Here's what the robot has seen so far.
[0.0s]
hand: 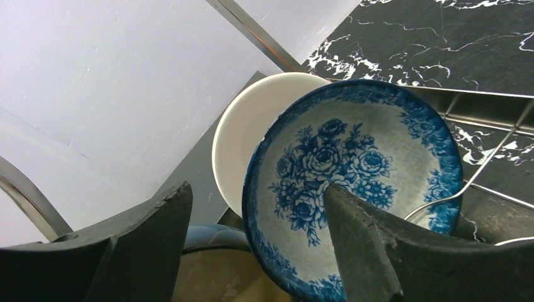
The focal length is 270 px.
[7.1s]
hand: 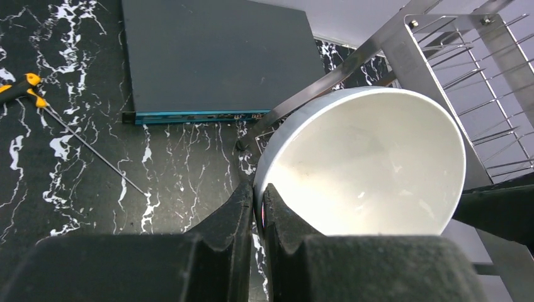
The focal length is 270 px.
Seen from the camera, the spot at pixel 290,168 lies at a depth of 18 centimeters.
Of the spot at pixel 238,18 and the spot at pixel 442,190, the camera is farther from the spot at pixel 238,18.
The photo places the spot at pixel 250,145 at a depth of 57 centimeters.
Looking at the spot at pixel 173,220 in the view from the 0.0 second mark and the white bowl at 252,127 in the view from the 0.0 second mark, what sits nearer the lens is the spot at pixel 173,220 in the view from the 0.0 second mark.
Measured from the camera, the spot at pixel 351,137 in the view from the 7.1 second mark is 18 centimeters away.
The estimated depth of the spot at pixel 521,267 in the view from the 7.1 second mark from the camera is 24 centimeters.
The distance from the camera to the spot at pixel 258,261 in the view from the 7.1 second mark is 50 centimeters.
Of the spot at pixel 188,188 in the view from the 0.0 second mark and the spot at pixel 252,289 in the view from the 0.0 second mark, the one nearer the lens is the spot at pixel 188,188 in the view from the 0.0 second mark.
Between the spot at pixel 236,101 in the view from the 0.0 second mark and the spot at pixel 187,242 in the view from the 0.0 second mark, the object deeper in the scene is the spot at pixel 236,101 in the view from the 0.0 second mark.
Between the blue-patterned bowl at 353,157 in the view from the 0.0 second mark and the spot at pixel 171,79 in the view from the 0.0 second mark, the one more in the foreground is the blue-patterned bowl at 353,157 in the view from the 0.0 second mark.
